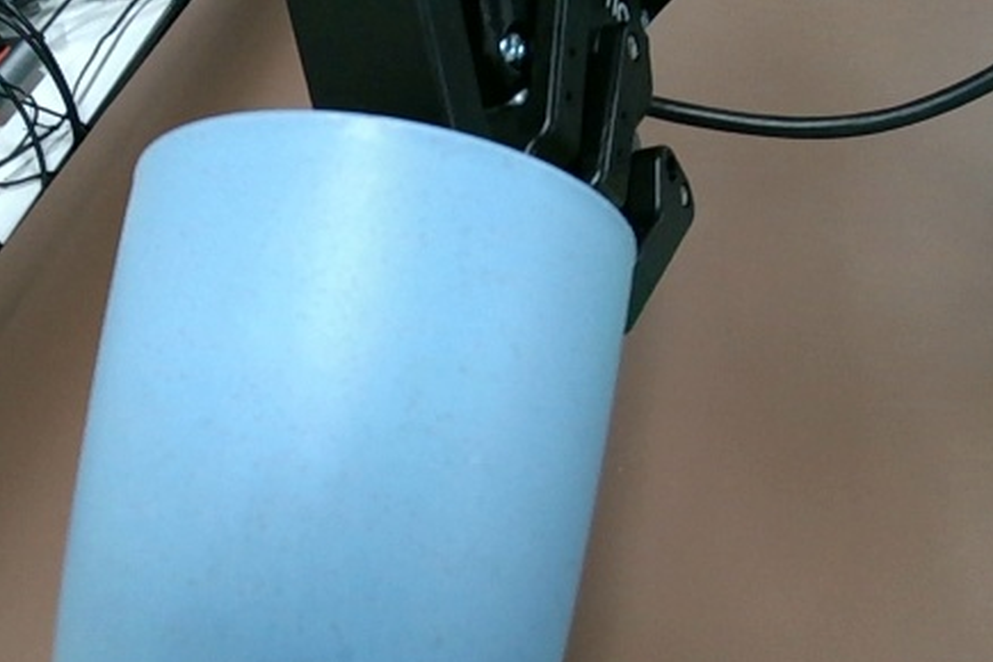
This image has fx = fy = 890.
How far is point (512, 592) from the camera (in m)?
0.108
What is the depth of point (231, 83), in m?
0.745
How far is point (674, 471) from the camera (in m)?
0.567
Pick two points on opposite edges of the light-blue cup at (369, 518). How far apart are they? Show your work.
Actual span ≈ 6.7 cm
Opposite edges: (79, 471), (582, 553)
Apparent span = √((582 − 79)² + (553 − 471)²) = 510 px
